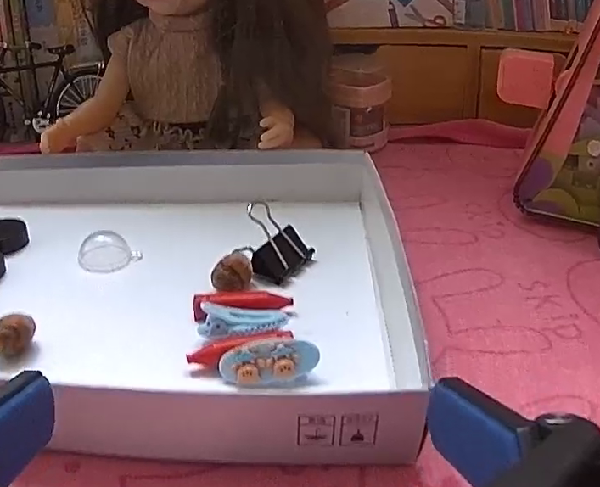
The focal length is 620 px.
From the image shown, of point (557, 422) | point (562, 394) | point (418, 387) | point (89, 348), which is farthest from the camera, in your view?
point (89, 348)

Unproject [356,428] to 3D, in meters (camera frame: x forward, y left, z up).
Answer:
(0.203, -0.019, -0.061)

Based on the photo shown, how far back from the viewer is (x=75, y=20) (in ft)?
1.71

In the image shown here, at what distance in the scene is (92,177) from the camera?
401 millimetres

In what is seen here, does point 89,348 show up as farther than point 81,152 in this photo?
No

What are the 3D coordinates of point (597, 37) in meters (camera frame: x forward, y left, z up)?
(0.323, -0.174, 0.116)

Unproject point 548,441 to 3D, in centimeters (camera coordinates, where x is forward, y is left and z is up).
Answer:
(8.4, -3.6, -2.9)

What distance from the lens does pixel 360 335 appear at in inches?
11.16

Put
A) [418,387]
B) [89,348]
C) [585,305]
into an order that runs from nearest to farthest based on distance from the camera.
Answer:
[418,387] < [89,348] < [585,305]

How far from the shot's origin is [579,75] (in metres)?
0.34

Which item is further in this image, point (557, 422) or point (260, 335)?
point (260, 335)

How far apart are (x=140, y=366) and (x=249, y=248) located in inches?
4.37

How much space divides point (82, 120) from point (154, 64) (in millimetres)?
67

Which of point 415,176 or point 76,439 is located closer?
point 76,439

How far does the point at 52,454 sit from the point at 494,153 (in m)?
0.42

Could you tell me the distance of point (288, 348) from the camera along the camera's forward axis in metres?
0.25

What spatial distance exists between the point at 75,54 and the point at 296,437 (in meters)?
0.44

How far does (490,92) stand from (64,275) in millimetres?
386

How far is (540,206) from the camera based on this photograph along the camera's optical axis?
0.38 meters

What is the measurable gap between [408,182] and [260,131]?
11.1 cm

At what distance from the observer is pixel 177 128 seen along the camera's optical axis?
457 mm

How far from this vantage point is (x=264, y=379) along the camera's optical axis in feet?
0.82

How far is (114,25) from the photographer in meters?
0.45
